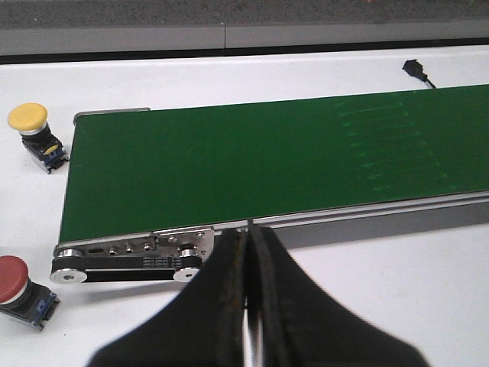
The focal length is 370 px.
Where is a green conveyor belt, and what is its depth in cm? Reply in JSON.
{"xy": [170, 168], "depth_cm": 36.4}
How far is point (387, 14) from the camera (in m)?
0.566
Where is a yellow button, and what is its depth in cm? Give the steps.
Pixel: (29, 116)
Edge pixels: (8, 116), (46, 116)
Apparent size = 46 - 8 = 38 px
Actual size ≈ 3.7 cm
Distance from the camera = focal length × actual size / apparent size = 370 × 3.7 / 38 = 36.0 cm
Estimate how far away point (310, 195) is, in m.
0.352
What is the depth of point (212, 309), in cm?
7.2
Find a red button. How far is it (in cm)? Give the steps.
Pixel: (14, 273)
Edge pixels: (14, 256), (14, 297)
Apparent size = 297 - 256 = 41 px
Actual size ≈ 3.1 cm
Distance from the camera = focal length × actual size / apparent size = 370 × 3.1 / 41 = 28.0 cm
